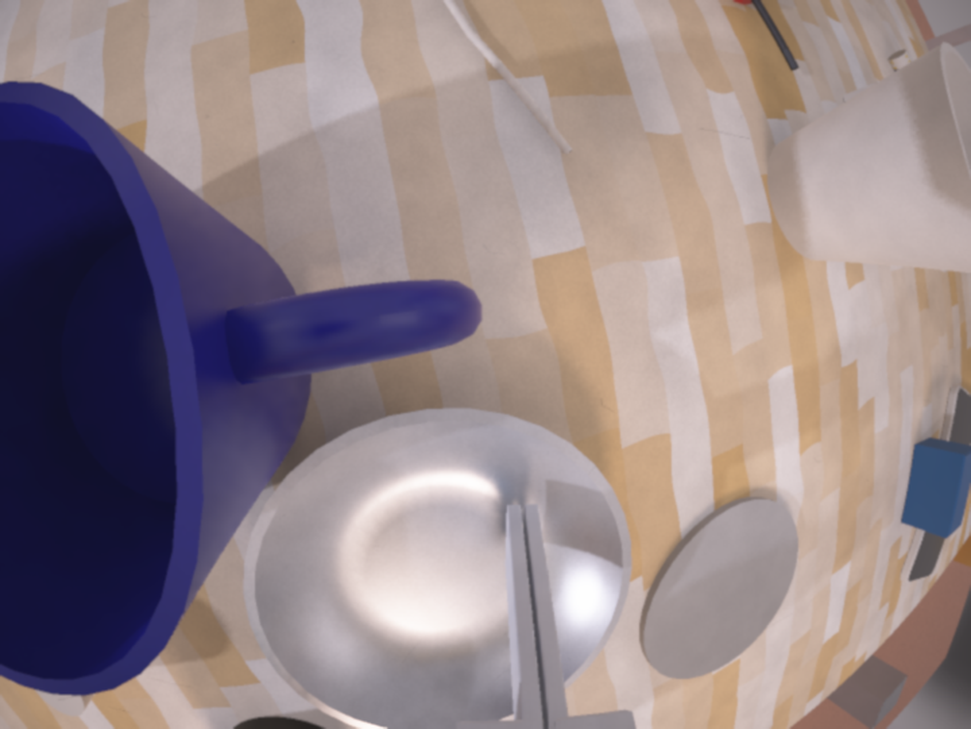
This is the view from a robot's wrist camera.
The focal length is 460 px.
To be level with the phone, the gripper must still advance 4.3 cm.
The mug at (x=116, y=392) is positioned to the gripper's left.
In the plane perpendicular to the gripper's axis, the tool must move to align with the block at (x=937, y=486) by 26.4 cm right and 4.7 cm down.
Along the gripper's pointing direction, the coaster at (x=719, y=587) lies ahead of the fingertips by 1.4 cm.
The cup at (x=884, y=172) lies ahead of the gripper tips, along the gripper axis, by 1.7 cm.
